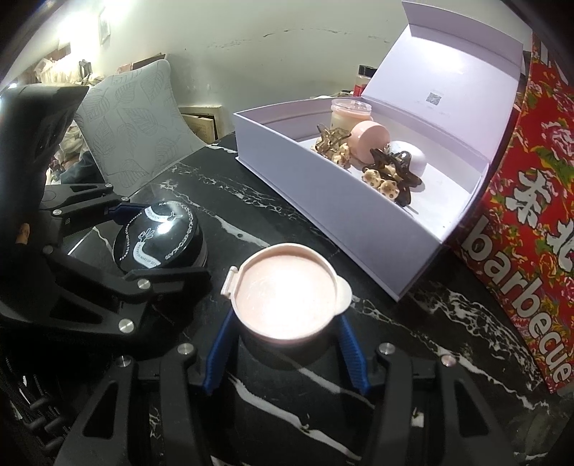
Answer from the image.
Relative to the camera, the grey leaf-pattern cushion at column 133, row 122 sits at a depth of 53.3 centimeters.
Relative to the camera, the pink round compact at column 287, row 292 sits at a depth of 11.6 centimeters.
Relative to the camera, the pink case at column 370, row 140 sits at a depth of 20.3 centimeters.
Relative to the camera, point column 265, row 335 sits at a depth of 9.6 centimeters.
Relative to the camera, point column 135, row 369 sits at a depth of 6.0 centimeters.
